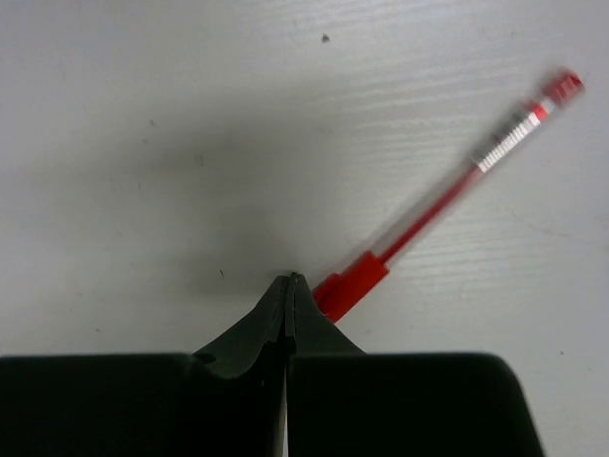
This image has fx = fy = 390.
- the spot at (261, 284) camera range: 0.153 m.
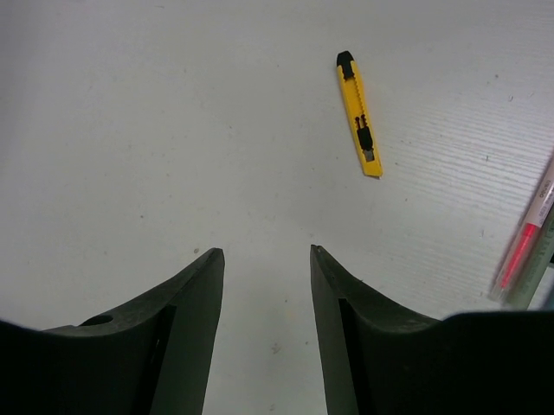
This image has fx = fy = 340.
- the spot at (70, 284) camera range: 0.351 m.
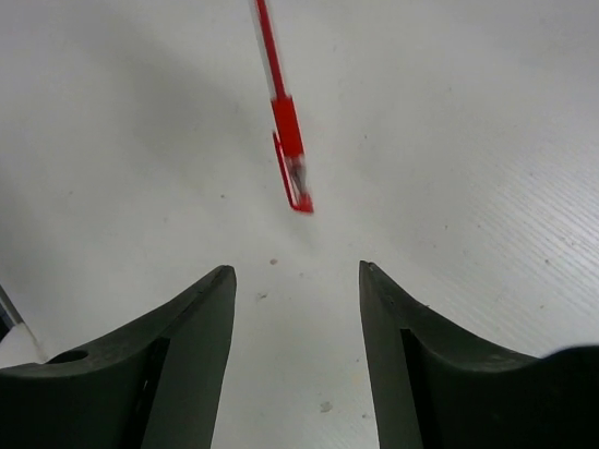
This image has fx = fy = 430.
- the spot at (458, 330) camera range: 0.088 m.
